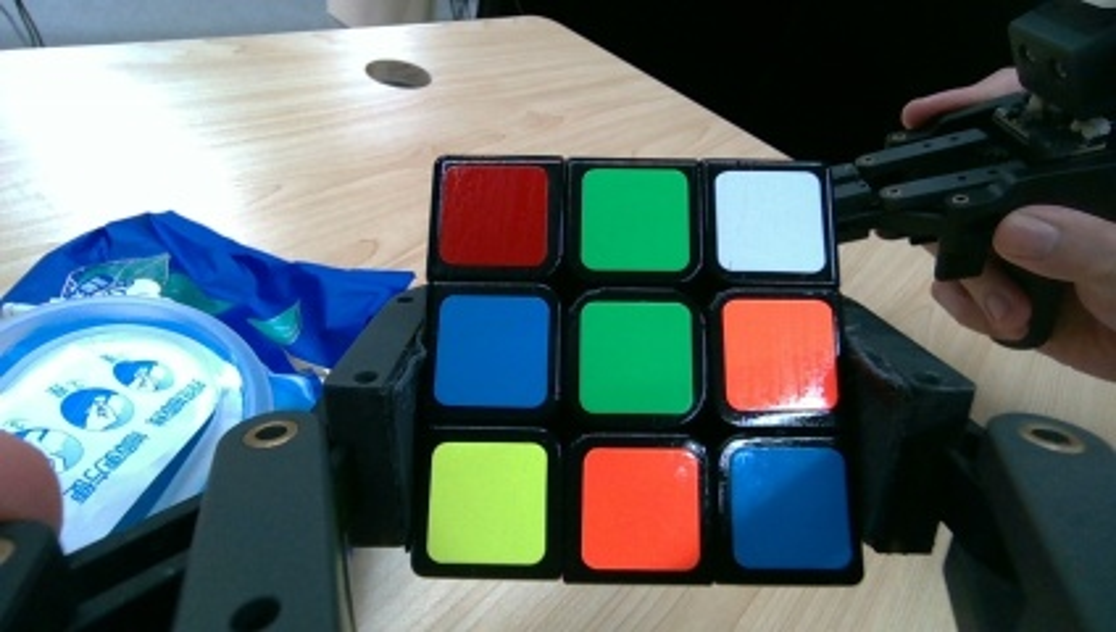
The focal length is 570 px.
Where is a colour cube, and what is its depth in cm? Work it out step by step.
Pixel: (633, 441)
Opposite edges: (636, 579), (643, 158)
Apparent span = √((643 - 636)² + (579 - 158)²) = 421 px
Physical span ≈ 6.3 cm
Distance from the camera = focal length · physical span / apparent span = 570 · 6.3 / 421 = 8.5 cm
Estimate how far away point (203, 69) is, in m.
0.371
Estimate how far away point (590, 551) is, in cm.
7.9
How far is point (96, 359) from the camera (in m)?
0.153
